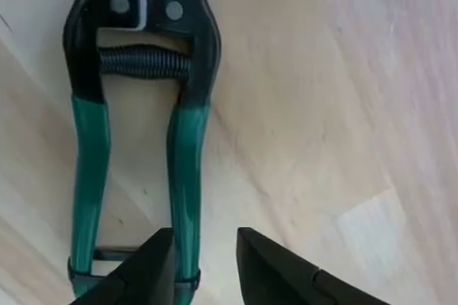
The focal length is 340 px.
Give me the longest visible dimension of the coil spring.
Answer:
Approximately 28 millimeters.
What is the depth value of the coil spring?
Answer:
Approximately 106 millimeters.
